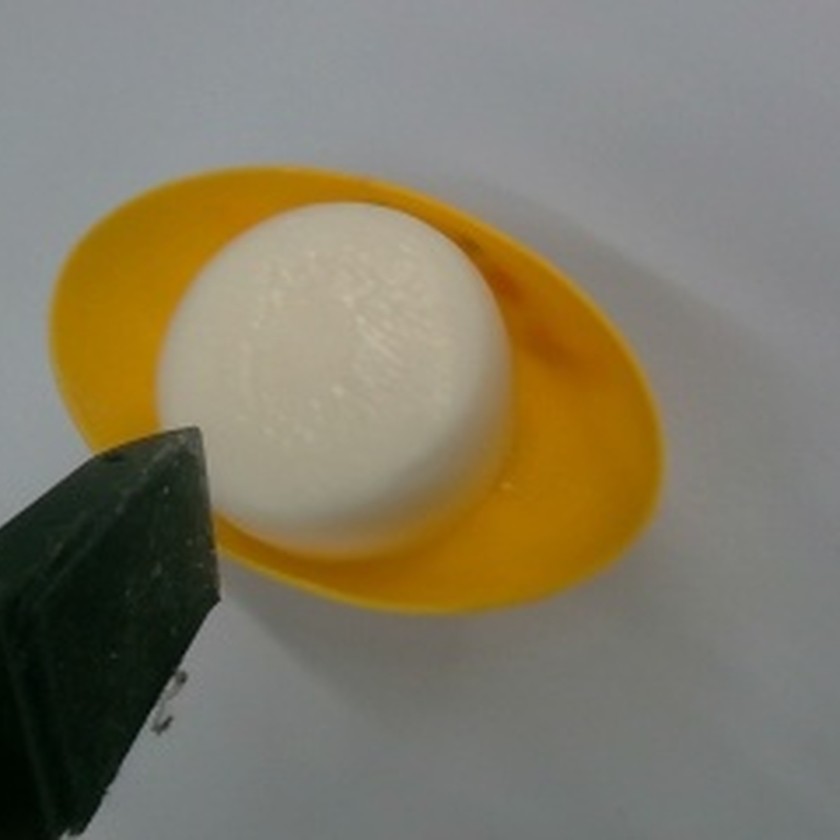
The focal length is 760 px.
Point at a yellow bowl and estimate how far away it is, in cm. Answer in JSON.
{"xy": [561, 516], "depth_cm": 17.2}
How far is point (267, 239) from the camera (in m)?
0.16
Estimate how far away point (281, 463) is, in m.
0.15
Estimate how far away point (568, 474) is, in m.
0.17
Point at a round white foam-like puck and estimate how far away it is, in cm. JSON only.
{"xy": [334, 362], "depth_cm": 15.2}
